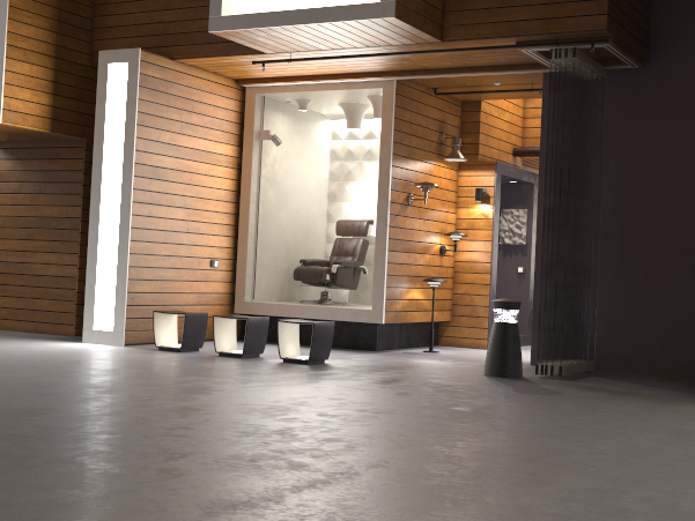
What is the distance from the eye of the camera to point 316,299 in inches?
530

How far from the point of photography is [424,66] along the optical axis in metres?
10.7

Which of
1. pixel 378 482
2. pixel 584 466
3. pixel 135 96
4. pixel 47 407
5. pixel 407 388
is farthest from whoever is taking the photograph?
pixel 135 96

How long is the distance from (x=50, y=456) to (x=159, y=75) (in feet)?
23.2

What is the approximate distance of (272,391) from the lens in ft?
24.2

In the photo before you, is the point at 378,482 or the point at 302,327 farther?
the point at 302,327

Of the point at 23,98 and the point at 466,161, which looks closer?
the point at 23,98

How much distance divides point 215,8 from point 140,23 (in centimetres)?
204

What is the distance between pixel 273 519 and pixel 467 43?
265 inches

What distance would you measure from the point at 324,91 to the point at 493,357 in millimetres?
4208

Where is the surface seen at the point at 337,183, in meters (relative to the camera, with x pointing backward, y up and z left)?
(-13.56, 1.02, 0.13)

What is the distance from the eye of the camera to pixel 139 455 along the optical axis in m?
4.73

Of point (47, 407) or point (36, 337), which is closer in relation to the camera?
point (47, 407)

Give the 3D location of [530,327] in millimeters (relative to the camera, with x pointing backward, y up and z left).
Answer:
(-13550, -899, -2441)

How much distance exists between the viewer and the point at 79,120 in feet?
38.5

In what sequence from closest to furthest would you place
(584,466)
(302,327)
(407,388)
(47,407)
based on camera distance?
(584,466), (47,407), (407,388), (302,327)

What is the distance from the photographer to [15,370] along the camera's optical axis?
8107mm

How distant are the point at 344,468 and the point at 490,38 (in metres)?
5.72

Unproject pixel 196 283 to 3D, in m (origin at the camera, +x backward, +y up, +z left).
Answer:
(-11.70, -0.26, 1.69)

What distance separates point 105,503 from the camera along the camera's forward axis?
378cm

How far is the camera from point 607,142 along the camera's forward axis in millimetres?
10078

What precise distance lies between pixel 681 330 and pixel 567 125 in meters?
2.31

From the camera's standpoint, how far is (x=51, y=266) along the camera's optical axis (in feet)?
39.5
